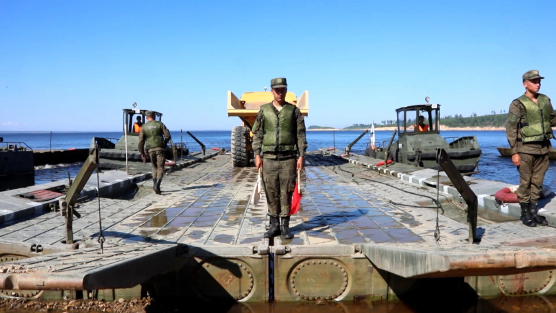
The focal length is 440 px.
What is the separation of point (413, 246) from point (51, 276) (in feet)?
9.46

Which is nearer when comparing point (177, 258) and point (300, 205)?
point (177, 258)

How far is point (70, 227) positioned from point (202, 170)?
33.0 feet

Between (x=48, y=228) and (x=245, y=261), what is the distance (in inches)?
104

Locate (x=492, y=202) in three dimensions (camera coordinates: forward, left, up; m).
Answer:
(6.04, -2.92, -0.63)

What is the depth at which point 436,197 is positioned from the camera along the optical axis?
24.4 feet

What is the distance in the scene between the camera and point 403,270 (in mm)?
3576

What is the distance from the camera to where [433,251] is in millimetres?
3398

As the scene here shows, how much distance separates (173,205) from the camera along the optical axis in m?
7.42

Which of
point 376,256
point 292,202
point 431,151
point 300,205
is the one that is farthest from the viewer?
point 431,151

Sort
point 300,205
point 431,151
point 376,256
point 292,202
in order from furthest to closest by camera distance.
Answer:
1. point 431,151
2. point 300,205
3. point 292,202
4. point 376,256

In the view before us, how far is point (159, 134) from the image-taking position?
885 centimetres

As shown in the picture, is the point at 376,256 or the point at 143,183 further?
the point at 143,183

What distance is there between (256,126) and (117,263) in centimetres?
235

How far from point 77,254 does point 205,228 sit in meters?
1.90

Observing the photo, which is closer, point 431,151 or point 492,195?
point 492,195

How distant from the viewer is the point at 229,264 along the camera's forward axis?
4.42m

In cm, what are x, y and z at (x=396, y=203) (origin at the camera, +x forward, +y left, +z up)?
(722, -193, -76)

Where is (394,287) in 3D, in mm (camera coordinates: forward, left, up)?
(4418, -1162, -1306)

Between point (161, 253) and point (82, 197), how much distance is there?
13.0ft

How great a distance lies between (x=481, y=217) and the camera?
6.26 meters

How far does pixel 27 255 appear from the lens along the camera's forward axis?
4465 mm

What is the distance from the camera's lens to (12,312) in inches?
161
